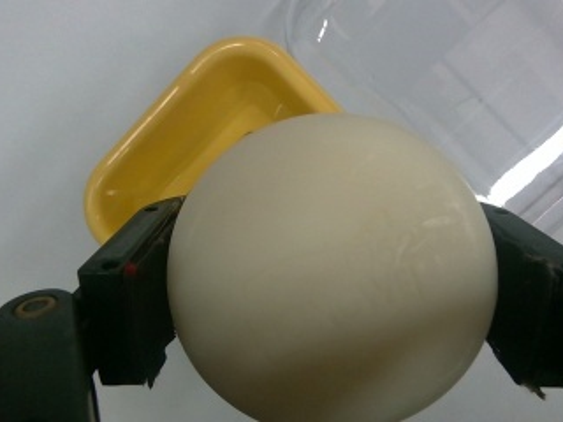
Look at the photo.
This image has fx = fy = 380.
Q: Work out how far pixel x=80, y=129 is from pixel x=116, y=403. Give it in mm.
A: 133 mm.
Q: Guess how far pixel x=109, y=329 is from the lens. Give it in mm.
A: 67 mm.
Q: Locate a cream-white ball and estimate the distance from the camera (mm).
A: x=333, y=264, 67 mm
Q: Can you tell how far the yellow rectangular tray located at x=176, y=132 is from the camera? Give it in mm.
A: 142 mm.
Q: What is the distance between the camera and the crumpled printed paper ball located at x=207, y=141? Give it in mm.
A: The camera can't see the crumpled printed paper ball from here.
